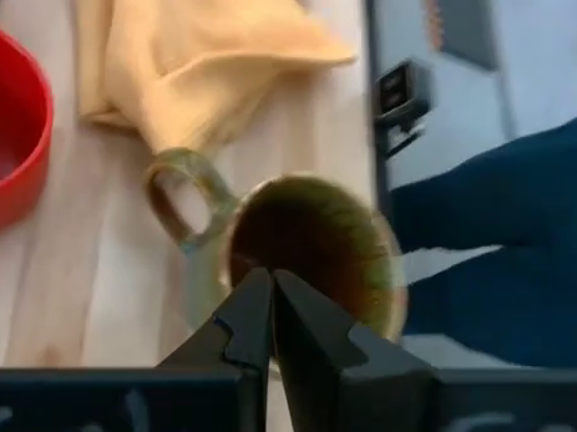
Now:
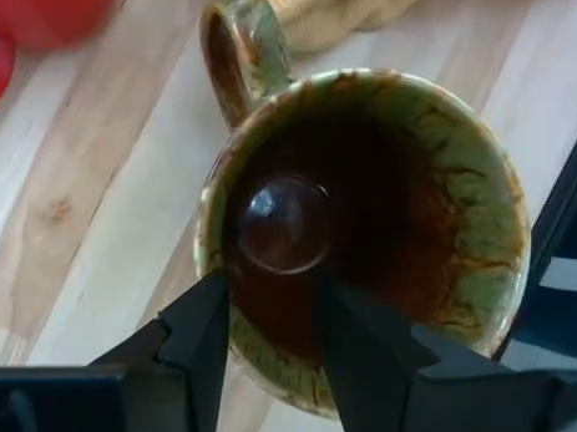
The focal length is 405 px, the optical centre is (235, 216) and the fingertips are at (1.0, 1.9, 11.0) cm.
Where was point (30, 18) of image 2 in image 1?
out of view
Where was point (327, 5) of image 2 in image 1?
[208, 141]
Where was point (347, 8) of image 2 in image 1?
[216, 137]
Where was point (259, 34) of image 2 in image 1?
[204, 173]
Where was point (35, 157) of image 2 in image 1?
[12, 322]
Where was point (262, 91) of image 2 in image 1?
[218, 207]
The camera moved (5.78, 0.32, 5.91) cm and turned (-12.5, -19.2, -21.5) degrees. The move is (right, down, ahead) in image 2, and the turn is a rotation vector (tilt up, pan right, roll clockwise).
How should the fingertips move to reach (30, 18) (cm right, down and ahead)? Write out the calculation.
Match in image 1: out of view, so can't triangulate
Estimated depth ≈ 17.9 cm
Right of the camera ≈ -9.2 cm
Down from the camera ≈ -8.9 cm
From the fingertips = (right, down, depth) - fingertips = (-9.2, -8.9, 17.9) - (1.0, 1.9, 11.0) = (-10.2, -10.8, 6.9) cm
Would closing now pinch that exact spot? no
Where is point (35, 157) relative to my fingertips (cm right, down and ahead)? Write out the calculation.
Match in image 1: (12, 322)
Lens distortion: small
Without the rotation = (12, 322) rotated by (12.5, 19.2, 21.5) degrees = (161, 172)
Parallax in x = 161 - 35 = 126 px
Pixels from centre = 161 - 235 = -74 px
Depth = (focal length · move right - pixels from centre · move ahead) / parallax = (405 · 5.78 - (-74) · 5.91) / 126 = (2340.9 - (-437.34)) / 126 = 2778.24 / 126 = 22.0 cm
Right of the camera = (x - centre x) · depth / focal length = (35 - 235) · 22.0 / 405 = -10.9 cm
Down from the camera = (y - centre y) · depth / focal length = (157 - 216) · 22.0 / 405 = -3.2 cm
From the fingertips = (right, down, depth) - fingertips = (-10.9, -3.2, 22.0) - (1.0, 1.9, 11.0) = (-11.9, -5.1, 11.0) cm
Would closing now pinch that exact spot? no
